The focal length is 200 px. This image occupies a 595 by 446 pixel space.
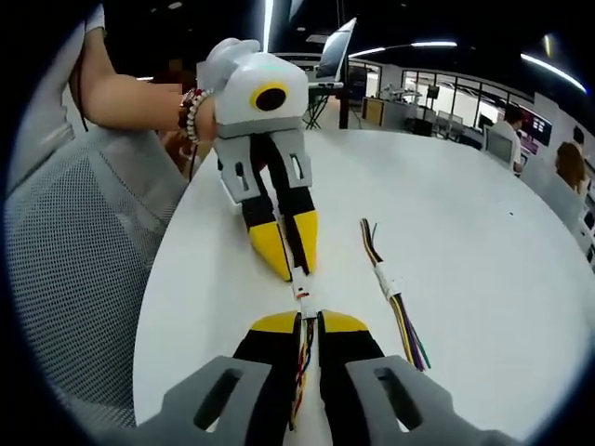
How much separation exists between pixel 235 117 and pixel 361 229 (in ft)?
0.529

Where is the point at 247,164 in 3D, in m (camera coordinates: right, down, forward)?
(-0.046, -0.050, 0.150)

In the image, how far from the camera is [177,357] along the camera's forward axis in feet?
0.319

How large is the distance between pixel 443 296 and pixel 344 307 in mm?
95

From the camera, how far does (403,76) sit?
170.26 inches

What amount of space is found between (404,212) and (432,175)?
0.619ft

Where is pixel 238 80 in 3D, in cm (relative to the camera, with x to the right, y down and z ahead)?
(-3.9, -8.7, 8.8)

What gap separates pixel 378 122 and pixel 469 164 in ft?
16.114

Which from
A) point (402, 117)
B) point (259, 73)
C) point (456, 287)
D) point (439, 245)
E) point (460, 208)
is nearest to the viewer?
point (259, 73)

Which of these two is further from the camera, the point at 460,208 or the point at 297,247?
the point at 460,208

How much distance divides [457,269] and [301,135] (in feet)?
0.682

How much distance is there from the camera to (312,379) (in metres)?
0.097

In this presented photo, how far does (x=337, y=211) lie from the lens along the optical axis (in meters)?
0.230

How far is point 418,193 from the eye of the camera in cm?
27.0

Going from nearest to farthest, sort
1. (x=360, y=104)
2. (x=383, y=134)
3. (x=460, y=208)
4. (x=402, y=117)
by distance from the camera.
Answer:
(x=460, y=208), (x=383, y=134), (x=402, y=117), (x=360, y=104)

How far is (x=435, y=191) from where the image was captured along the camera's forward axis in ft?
0.915

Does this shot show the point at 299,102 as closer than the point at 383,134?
Yes

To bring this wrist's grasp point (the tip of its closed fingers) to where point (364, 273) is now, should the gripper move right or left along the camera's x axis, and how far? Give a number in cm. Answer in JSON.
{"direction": "right", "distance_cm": 4.1}

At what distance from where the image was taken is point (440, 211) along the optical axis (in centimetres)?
23.5

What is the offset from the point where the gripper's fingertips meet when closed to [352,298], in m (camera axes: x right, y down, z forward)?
(0.026, 0.001, 0.016)

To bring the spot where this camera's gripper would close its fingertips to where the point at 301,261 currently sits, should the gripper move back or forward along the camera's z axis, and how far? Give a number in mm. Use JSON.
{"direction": "forward", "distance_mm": 36}

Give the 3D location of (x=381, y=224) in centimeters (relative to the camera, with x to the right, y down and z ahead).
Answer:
(8.7, -0.3, 21.2)

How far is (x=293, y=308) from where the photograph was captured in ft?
0.454

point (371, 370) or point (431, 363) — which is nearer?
point (371, 370)

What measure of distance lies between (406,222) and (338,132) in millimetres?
447

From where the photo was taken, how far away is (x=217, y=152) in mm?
141

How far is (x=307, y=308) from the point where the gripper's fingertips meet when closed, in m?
0.014
